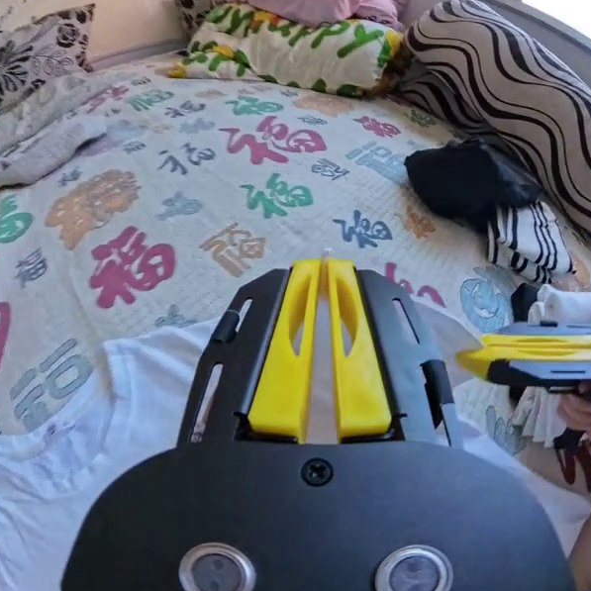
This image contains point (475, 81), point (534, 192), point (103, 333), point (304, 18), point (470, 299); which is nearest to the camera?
point (103, 333)

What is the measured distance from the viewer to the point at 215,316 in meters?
0.298

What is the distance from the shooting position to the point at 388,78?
0.723 m

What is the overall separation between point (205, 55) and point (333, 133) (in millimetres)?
662

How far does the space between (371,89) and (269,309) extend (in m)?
0.925

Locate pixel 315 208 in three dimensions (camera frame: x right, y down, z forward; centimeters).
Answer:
(2.8, -12.9, 39.8)

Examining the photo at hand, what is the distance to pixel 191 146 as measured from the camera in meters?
0.481

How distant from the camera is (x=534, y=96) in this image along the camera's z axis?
401 millimetres

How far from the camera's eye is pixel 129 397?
0.242 meters

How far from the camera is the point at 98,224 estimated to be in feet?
1.182

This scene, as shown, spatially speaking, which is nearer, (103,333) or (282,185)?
(103,333)

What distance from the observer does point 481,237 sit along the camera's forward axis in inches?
15.85

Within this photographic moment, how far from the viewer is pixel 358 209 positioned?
405 mm

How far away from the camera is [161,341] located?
0.276 meters

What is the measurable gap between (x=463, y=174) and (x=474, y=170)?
0.019m

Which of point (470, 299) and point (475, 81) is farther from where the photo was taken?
point (475, 81)

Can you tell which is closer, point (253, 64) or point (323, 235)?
point (323, 235)

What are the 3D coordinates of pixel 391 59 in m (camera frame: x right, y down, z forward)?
(0.300, -0.759, 0.654)

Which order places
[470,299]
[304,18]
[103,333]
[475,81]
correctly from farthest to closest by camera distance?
1. [304,18]
2. [475,81]
3. [470,299]
4. [103,333]

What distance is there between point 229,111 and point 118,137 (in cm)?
27.8

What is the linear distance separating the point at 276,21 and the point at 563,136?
1007 mm

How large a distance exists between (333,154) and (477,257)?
12.95 inches

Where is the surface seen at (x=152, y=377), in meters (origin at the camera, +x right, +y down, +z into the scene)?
(-0.142, 0.084, 0.256)
